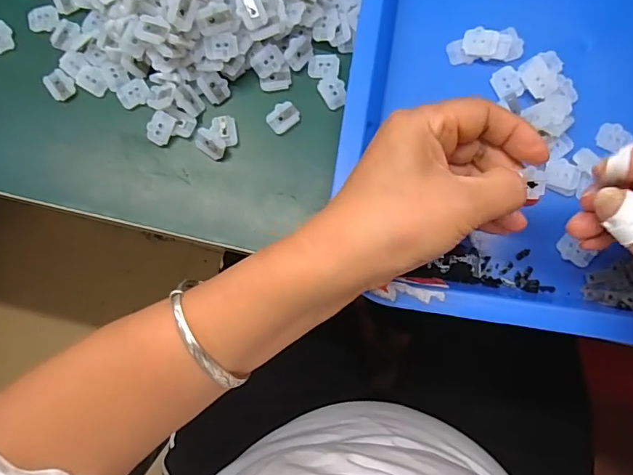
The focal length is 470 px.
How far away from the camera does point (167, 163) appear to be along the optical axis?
0.323m

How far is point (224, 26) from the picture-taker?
299 millimetres

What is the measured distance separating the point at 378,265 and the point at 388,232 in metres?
0.016

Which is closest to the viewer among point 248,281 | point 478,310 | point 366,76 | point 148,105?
point 248,281

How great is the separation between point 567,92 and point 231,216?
0.233 m

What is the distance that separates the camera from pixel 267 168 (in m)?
0.319

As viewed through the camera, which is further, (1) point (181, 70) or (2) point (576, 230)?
(1) point (181, 70)

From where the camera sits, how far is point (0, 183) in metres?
0.325

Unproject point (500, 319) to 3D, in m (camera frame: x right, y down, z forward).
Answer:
(0.104, 0.046, 0.268)

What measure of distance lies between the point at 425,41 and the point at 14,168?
0.300 metres

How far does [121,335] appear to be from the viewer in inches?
9.32

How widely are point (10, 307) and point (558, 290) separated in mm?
1335

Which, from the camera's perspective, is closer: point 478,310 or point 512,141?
point 512,141

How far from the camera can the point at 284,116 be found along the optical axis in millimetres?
322

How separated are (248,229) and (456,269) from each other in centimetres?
13.6

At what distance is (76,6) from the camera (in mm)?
339

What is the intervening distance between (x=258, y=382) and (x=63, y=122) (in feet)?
1.165

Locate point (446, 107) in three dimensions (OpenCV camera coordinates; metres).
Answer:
(0.063, -0.063, 0.230)

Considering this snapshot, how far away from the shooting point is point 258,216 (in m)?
0.311

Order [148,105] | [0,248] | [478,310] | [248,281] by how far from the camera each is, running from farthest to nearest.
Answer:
[0,248] → [148,105] → [478,310] → [248,281]

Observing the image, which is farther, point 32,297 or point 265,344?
point 32,297

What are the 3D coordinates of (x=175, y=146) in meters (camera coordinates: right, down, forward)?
(-0.098, -0.063, 0.324)

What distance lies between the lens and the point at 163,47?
11.94 inches
